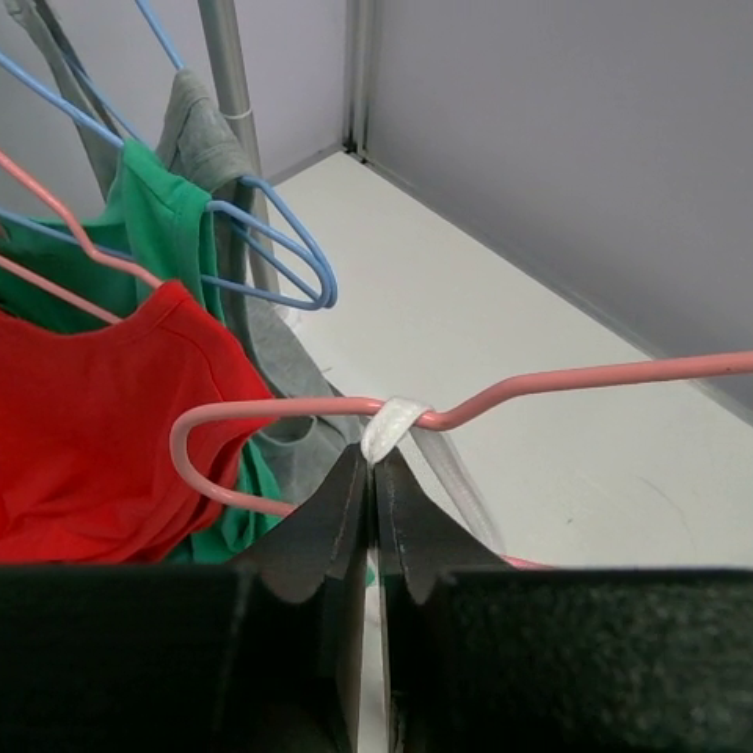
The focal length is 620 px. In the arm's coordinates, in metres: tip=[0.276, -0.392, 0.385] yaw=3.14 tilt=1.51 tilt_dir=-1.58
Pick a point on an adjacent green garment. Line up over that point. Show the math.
Adjacent green garment: pixel (152, 220)
Spot straight below the gripper: (372, 456)
Gap right in the image ≈ -0.084 m
Gap up in the image ≈ 0.115 m
Image right, in the arm's axes = (cos(yaw), sin(yaw)) = (cos(3.14), sin(3.14)) = (-1.000, 0.002)
Image up, in the arm's axes = (-sin(yaw), cos(yaw)) = (-0.002, -1.000)
Move = gap right × image right + gap up × image up = -0.084 × (-1.000, 0.002) + 0.115 × (-0.002, -1.000) = (0.084, -0.115) m
New position = tip + move = (0.276, -0.392) + (0.084, -0.115) = (0.360, -0.507) m
Length of the move = √(0.084² + (-0.115)²) = 0.142 m
Already lined up (within 0.02 m)? 0.142 ≥ 0.02, so no
